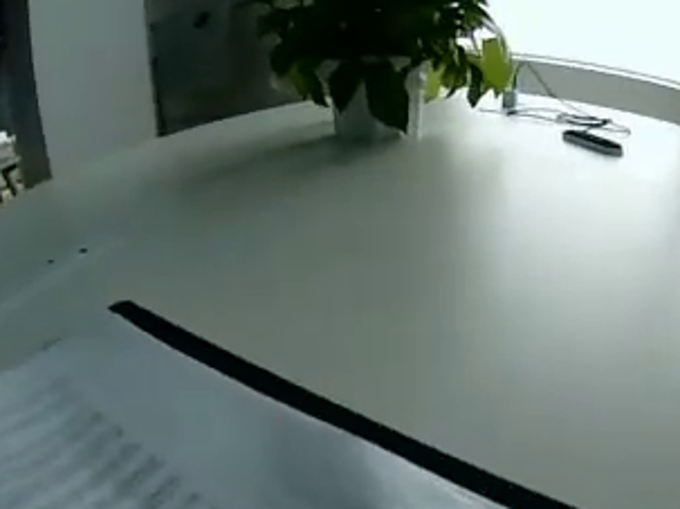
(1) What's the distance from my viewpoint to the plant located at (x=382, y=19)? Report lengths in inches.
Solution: 22.3 inches
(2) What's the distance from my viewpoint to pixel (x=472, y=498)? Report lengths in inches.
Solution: 5.0 inches
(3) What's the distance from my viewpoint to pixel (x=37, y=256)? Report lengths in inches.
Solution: 16.2 inches
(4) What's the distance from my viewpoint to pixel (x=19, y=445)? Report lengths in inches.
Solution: 6.4 inches
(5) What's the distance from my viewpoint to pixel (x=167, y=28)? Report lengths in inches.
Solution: 119.7 inches
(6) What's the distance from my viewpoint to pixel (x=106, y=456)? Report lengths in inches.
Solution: 6.2 inches
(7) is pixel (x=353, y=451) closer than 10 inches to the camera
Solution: yes
